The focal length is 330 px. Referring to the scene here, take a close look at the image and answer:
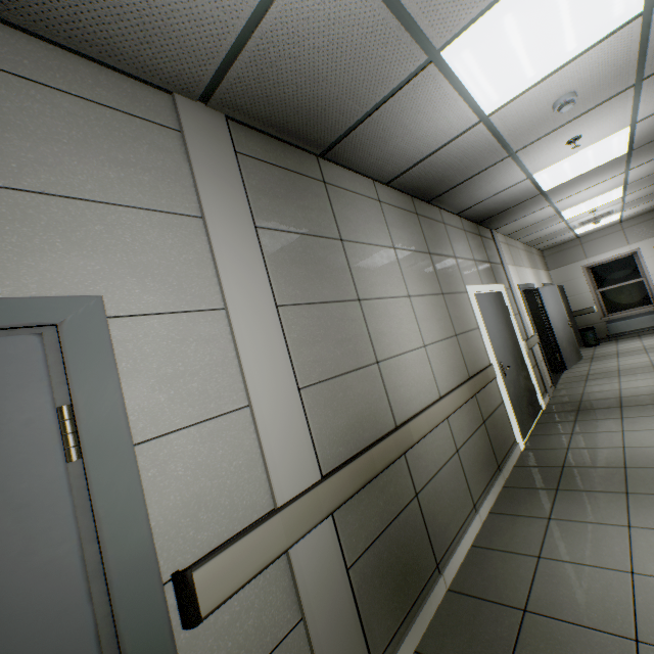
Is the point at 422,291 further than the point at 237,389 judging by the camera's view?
Yes

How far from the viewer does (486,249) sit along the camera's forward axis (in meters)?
5.68

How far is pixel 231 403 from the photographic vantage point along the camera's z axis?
151 centimetres

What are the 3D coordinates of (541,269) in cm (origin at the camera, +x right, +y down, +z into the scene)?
(631, -170, 964)

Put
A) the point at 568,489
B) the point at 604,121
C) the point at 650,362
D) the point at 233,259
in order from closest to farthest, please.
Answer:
1. the point at 233,259
2. the point at 568,489
3. the point at 604,121
4. the point at 650,362

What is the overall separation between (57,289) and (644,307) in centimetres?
1311

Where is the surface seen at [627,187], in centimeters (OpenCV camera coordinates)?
(550, -255, 597)

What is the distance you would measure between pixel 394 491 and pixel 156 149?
94.6 inches

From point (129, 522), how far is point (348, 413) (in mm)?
1254

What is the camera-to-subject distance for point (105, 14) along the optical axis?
51.4 inches

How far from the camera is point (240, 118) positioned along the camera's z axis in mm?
1994

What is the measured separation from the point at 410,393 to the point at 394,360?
30 centimetres

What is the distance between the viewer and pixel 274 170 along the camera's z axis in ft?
7.14

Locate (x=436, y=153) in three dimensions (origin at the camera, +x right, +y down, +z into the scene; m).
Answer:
(1.01, -1.60, 3.02)

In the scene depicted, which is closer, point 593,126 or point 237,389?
point 237,389

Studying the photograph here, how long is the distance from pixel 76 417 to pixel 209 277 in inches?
31.5

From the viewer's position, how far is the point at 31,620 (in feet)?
2.95

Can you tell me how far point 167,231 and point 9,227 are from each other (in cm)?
54

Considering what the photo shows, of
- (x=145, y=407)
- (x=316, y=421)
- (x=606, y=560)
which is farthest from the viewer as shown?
(x=606, y=560)

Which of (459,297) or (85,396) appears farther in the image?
(459,297)

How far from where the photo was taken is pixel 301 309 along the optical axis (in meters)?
2.01

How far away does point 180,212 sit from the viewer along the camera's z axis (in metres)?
1.59

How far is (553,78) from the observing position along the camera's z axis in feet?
7.97
